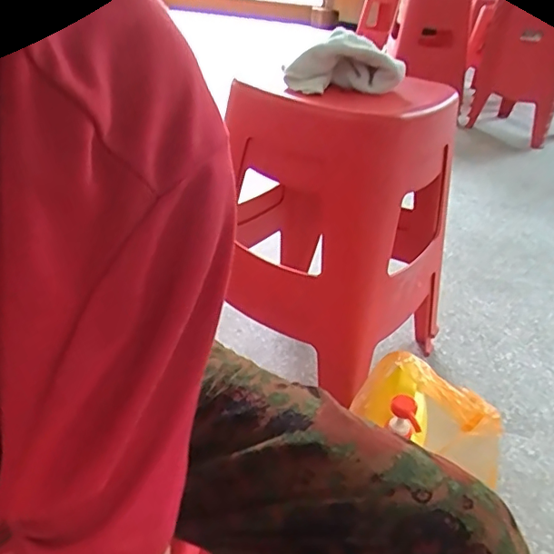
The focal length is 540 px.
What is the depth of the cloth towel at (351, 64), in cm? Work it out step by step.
Opposite edges: (284, 66), (405, 66)
Physical size ≈ 18.0 cm
Apparent size = 405 − 284 = 121 px
Depth = focal length × physical size / apparent size = 540 × 18.0 / 121 = 80.3 cm
